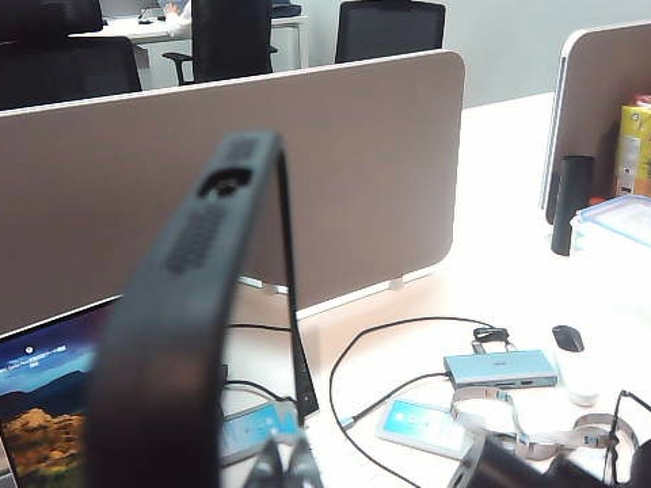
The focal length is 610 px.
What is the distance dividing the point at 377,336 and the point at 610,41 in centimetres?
59.1

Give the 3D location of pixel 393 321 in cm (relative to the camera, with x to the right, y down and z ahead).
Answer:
(9.6, 11.0, 87.1)

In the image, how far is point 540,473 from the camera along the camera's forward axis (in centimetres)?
31.4

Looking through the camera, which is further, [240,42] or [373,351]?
[240,42]

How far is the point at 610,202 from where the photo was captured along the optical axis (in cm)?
92.9

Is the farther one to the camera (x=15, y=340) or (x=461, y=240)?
(x=461, y=240)

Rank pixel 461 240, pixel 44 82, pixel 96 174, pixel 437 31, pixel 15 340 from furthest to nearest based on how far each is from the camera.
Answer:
pixel 437 31, pixel 44 82, pixel 461 240, pixel 96 174, pixel 15 340

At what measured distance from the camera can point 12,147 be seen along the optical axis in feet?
1.952

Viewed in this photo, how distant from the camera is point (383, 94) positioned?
31.15 inches

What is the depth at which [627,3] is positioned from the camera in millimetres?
2417

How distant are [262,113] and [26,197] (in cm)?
26.9

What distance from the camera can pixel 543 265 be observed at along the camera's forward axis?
1003 mm

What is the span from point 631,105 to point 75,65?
1.576m

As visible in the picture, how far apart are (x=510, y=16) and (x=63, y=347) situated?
2911 mm

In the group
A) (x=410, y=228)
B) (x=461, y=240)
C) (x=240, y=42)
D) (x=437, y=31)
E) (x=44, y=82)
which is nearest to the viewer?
(x=410, y=228)

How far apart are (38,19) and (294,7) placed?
281.5 centimetres

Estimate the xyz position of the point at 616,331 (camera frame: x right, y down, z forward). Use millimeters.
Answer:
(388, 116, 835)

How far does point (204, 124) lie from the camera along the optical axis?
0.685m

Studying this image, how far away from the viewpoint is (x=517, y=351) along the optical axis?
2.542ft

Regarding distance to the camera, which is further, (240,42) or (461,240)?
(240,42)

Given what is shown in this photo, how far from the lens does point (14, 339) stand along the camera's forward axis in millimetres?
536

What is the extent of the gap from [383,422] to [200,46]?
2.886m

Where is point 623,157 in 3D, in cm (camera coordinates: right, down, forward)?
(49.4, -14.3, 102.5)
